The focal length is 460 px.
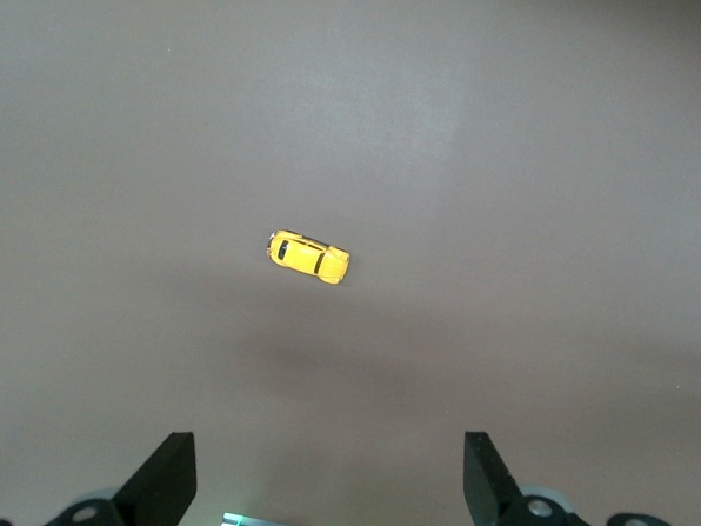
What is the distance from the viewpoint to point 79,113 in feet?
1.959

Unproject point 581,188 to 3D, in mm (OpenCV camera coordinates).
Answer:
(309, -99, 602)

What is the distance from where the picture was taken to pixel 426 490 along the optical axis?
0.685 meters

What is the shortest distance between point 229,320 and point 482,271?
359 millimetres

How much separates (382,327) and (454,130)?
11.17 inches

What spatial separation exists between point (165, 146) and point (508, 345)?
1.780ft

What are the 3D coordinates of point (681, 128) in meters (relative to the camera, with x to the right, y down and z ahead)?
(0.434, -0.176, 0.586)

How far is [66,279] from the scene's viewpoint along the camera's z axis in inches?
25.07

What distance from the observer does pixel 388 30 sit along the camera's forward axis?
57.2cm

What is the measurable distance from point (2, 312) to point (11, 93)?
0.975 ft

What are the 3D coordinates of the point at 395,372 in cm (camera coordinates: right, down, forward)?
(6.5, 15.7, 65.3)

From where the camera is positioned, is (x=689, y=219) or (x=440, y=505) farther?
(x=440, y=505)

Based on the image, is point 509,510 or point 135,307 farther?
point 135,307

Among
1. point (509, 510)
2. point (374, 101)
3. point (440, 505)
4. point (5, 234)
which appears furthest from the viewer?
point (440, 505)

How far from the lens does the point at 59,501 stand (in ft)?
2.293

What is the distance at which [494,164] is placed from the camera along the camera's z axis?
59.9 centimetres

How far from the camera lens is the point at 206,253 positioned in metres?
0.628

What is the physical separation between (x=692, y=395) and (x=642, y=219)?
279mm

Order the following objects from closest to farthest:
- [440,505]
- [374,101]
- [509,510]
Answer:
[509,510] → [374,101] → [440,505]

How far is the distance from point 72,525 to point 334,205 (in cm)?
53.2

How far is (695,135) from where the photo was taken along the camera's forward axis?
1.926 ft

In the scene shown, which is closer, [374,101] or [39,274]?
[374,101]

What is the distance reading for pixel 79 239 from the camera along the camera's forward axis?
24.68 inches
